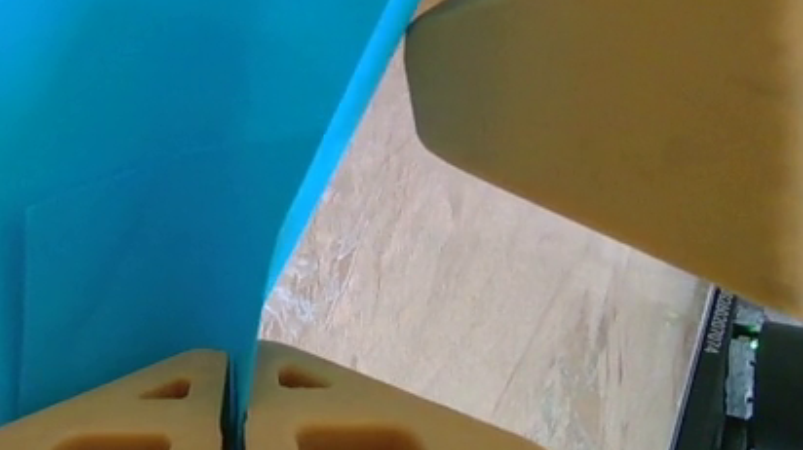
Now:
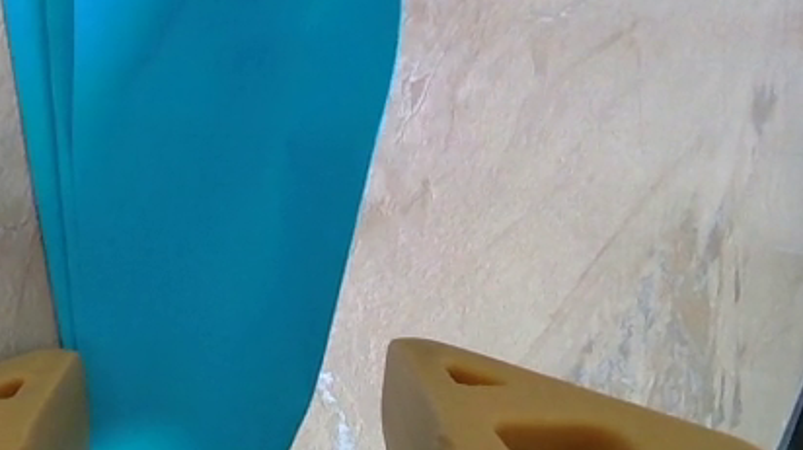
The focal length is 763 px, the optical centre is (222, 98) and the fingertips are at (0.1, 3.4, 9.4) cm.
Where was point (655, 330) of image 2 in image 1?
[557, 436]
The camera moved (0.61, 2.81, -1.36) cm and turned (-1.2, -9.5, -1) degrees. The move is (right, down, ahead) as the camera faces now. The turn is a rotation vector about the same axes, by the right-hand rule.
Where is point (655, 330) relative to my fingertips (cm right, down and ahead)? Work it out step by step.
Same point in image 1: (557, 436)
Lens distortion: small
With the camera's turn undone = (557, 436) rotated by (1.2, 9.5, 1) degrees = (710, 455)
Disparity in y = 455 - 330 = 125 px
Pixels from centre = 455 - 98 = 357 px
Depth = (focal length * move down - pixels from centre * move ahead) / disparity = (763 * 2.81 - 357 * (-1.36)) / 125 = (2144.03 - (-485.52)) / 125 = 2629.55 / 125 = 21.0 cm
Right of the camera: about 12.1 cm
Down from the camera: about 6.5 cm
Offset = (right, down, depth) - fingertips = (12.1, 6.5, 21.0) - (0.1, 3.4, 9.4) = (12.0, 3.1, 11.6) cm
Between the fingers? no
